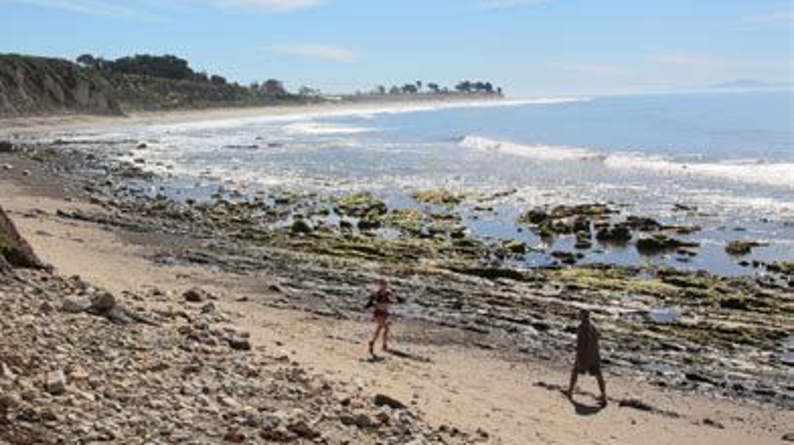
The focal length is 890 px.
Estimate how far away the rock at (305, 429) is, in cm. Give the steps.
Edge pixels: (292, 421), (316, 437)
Actual size: about 31.8 cm
Size in pixels = sqrt((316 - 292)^2 + (437 - 421)^2) = 29 px
Depth = focal length * actual size / size in pixels = 890 * 31.8 / 29 = 975.9 cm
